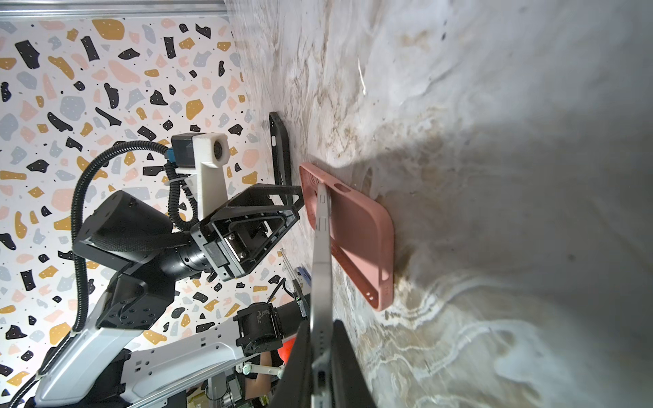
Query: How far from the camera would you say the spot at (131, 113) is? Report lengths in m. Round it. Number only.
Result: 0.64
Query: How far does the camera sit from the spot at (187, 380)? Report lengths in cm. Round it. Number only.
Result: 45
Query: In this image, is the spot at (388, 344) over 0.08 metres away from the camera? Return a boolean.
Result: True
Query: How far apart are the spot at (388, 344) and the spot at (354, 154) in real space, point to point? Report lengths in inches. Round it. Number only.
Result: 5
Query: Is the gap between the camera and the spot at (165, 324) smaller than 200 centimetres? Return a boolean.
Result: True
